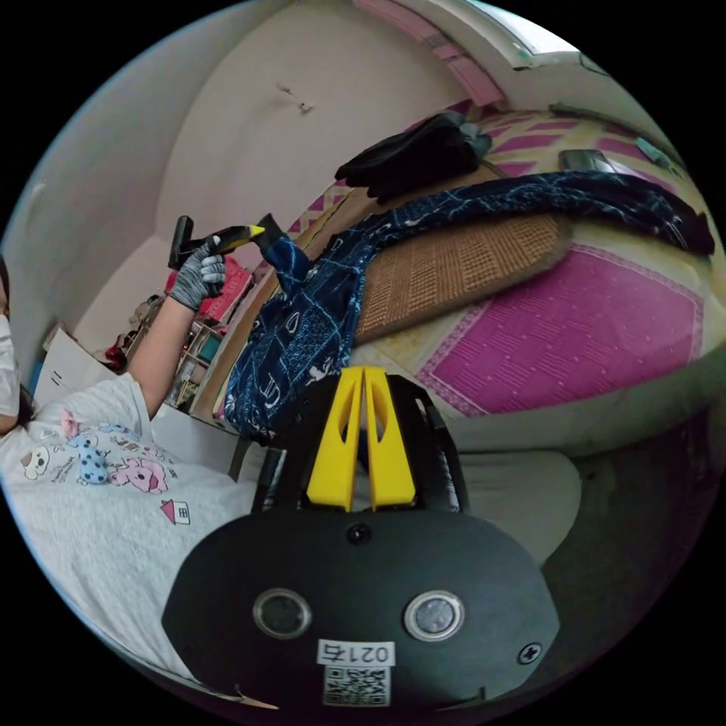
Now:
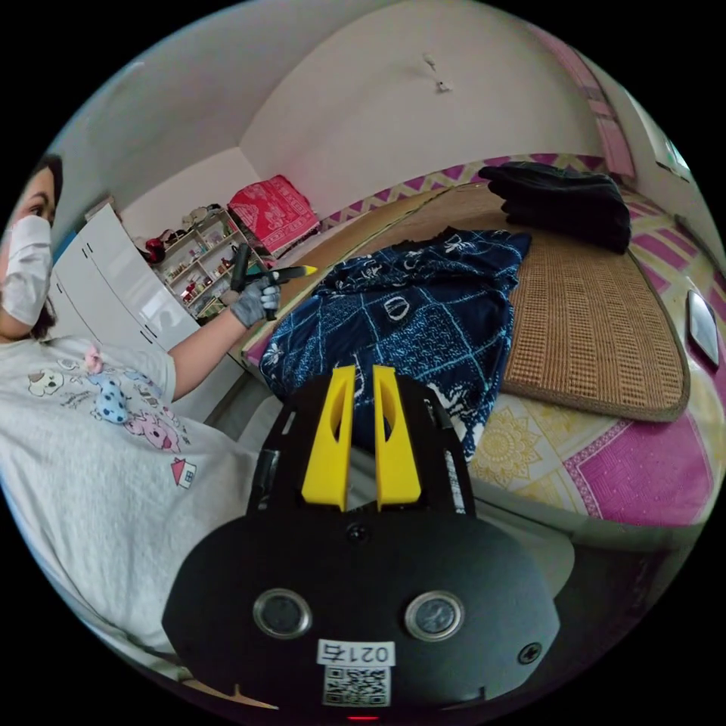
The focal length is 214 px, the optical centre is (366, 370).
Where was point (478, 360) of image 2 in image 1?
[340, 331]
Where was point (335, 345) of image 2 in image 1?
[262, 373]
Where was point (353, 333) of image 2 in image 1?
[271, 358]
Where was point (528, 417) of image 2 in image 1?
[378, 354]
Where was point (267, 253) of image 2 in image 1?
[216, 322]
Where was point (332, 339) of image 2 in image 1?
[261, 370]
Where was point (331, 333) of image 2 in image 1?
[261, 366]
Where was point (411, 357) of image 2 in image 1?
[302, 354]
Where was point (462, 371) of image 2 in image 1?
[330, 346]
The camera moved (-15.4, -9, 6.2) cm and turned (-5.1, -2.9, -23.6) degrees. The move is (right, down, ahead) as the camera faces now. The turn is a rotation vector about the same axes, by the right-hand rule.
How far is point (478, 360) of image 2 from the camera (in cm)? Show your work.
Same point in image 1: (340, 331)
Lens distortion: too large to triangulate
Depth by eye ≈ 28.7 cm
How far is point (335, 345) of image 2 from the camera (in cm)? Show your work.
Same point in image 1: (262, 373)
Lens distortion: too large to triangulate
Depth by eye ≈ 48.7 cm
